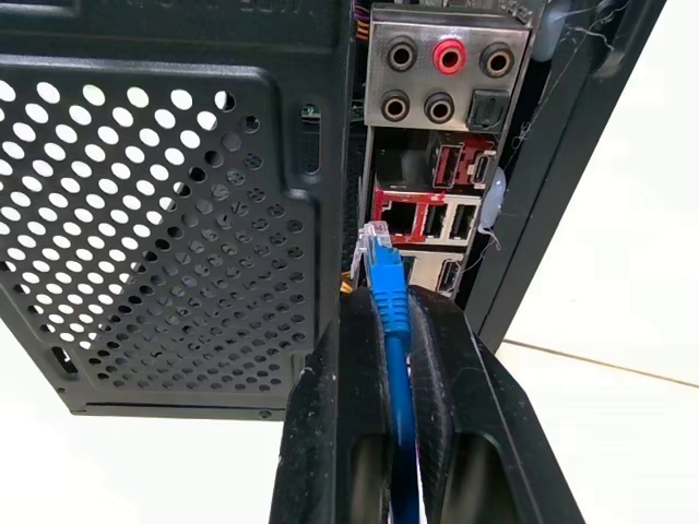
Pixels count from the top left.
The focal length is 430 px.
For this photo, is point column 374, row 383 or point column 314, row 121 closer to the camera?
Point column 374, row 383
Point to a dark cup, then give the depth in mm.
I don't see any dark cup in this image.
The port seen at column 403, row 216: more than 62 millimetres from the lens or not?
Yes
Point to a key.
I can't answer that: there isn't a key in the photo.
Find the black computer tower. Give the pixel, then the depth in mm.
column 165, row 165, 118 millimetres
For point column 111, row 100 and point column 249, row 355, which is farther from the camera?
Point column 249, row 355
